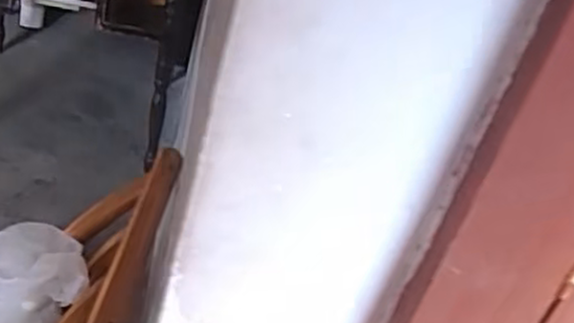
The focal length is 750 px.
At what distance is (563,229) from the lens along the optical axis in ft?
1.67

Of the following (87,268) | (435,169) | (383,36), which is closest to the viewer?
(383,36)

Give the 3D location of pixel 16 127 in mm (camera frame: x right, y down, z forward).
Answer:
(-822, -103, 2195)

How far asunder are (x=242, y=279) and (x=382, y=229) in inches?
4.70

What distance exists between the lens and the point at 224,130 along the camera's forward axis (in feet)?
1.66

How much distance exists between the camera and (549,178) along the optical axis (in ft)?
1.58

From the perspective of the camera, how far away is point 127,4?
6.284 ft

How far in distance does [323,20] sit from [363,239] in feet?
0.57

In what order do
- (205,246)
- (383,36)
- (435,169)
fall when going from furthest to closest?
(205,246)
(435,169)
(383,36)

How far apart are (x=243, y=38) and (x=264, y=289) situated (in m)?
0.22

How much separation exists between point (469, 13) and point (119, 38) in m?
2.27

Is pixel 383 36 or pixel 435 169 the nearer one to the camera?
pixel 383 36

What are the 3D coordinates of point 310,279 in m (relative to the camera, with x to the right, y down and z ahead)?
(0.018, 0.092, 0.583)

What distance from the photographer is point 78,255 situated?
100.8 centimetres

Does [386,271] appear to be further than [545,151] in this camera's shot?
Yes

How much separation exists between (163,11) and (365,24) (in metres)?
1.54

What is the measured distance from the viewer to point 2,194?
196.9 cm

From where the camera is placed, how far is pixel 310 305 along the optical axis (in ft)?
1.97

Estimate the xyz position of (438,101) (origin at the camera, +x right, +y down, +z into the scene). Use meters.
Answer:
(0.094, -0.038, 0.488)

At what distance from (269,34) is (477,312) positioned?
24.6cm

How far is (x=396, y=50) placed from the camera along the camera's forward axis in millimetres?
472

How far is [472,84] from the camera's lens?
1.582ft
